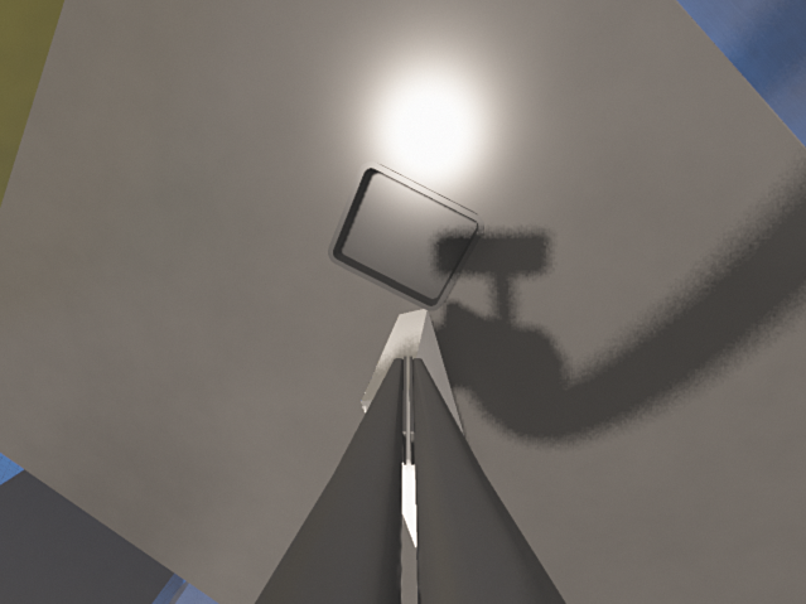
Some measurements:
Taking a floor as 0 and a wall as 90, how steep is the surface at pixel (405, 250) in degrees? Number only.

0

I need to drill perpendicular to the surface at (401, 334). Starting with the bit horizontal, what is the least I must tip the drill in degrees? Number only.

0

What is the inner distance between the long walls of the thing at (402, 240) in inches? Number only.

3

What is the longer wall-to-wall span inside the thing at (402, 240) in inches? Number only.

3

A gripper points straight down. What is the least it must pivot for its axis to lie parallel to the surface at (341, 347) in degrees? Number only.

90

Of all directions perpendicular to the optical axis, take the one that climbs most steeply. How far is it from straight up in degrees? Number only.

69

